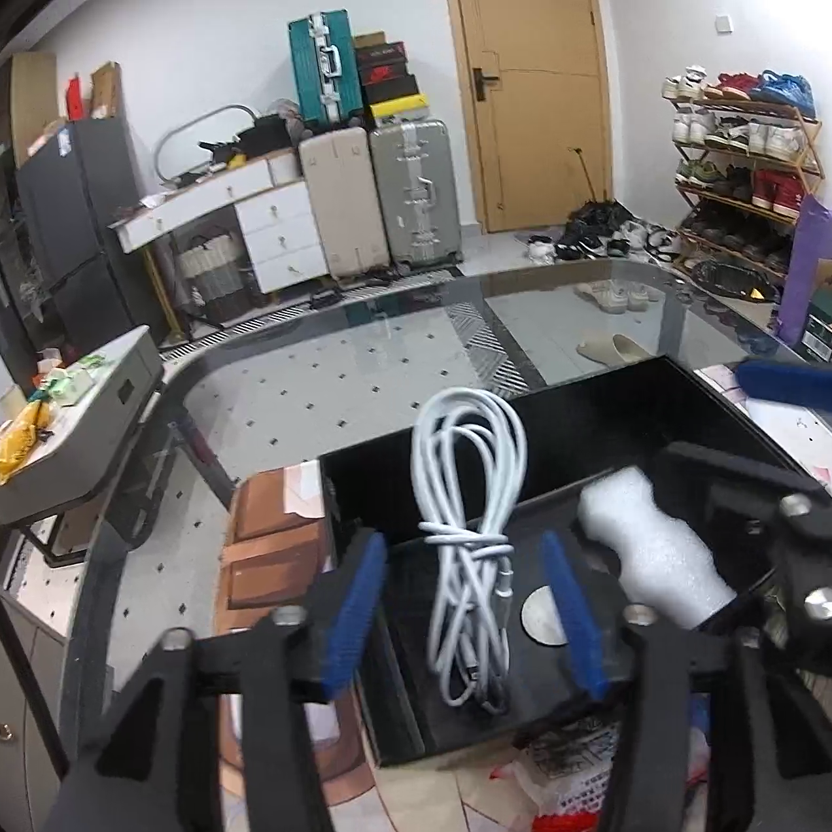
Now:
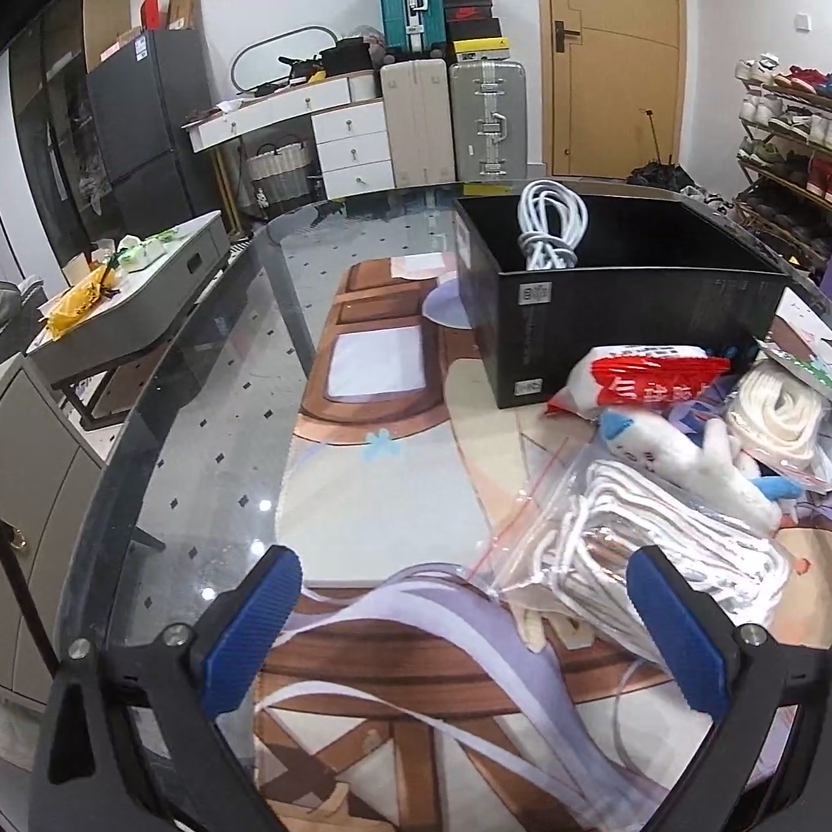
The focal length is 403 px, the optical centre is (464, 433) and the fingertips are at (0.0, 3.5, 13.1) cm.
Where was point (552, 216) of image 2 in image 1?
[468, 466]
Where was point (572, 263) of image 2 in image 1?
[506, 559]
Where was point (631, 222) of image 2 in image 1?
[595, 395]
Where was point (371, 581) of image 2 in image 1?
out of view
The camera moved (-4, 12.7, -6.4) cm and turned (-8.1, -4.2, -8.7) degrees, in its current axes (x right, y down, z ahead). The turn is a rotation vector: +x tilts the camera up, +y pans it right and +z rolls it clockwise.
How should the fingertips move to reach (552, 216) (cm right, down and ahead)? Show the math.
Match in image 1: (468, 466)
Lens distortion: too large to triangulate
Estimated depth ≈ 22.4 cm
Right of the camera ≈ 5.6 cm
Down from the camera ≈ -13.8 cm
From the fingertips = (right, down, depth) − fingertips = (5.6, -13.8, 22.4) − (0.0, 3.5, 13.1) = (5.6, -17.3, 9.3) cm
If I closed now, would that point be between the fingertips? no
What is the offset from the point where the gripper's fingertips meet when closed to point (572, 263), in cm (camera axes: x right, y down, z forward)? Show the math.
Match in image 1: (506, 559)
Lens distortion: too large to triangulate
Estimated depth ≈ 20.9 cm
Right of the camera ≈ 6.2 cm
Down from the camera ≈ -9.7 cm
From the fingertips = (right, down, depth) − fingertips = (6.2, -9.7, 20.9) − (0.0, 3.5, 13.1) = (6.2, -13.2, 7.8) cm
If I closed now, would that point be between the fingertips? no
